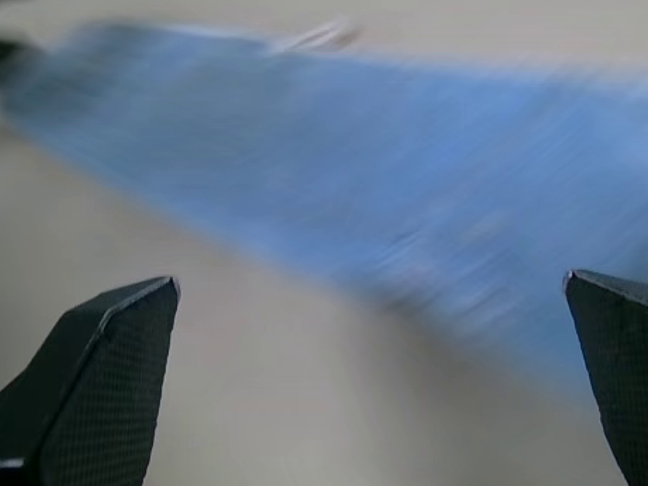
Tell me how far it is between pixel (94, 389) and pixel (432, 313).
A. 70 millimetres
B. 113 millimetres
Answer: B. 113 millimetres
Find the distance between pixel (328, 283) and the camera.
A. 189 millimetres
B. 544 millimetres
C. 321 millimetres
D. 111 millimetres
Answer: A. 189 millimetres
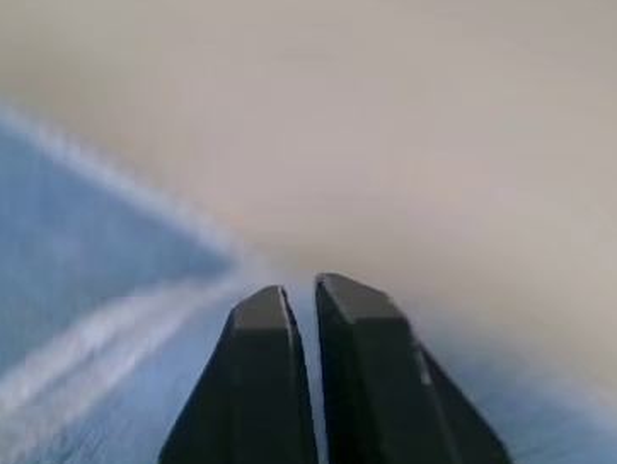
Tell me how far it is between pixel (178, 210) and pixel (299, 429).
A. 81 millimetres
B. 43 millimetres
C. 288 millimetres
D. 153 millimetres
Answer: D. 153 millimetres
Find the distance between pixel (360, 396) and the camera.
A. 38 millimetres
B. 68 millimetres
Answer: B. 68 millimetres
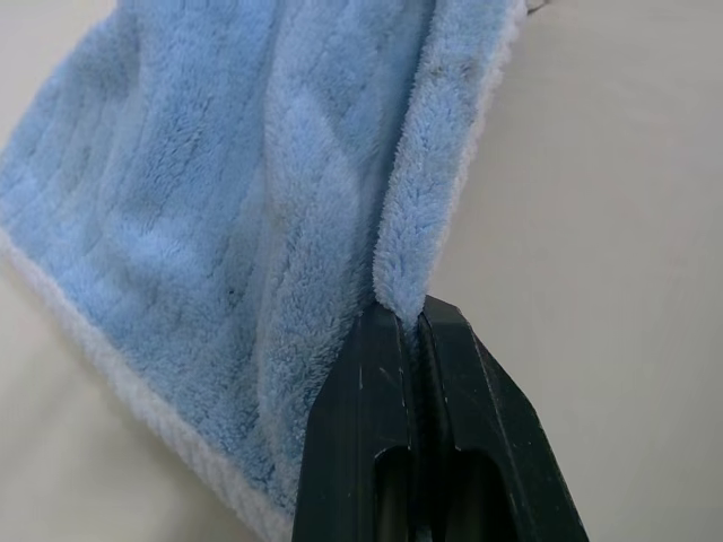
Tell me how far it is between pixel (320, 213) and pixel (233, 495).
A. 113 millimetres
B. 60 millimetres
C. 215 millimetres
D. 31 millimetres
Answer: B. 60 millimetres
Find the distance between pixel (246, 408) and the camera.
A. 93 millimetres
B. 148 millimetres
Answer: A. 93 millimetres
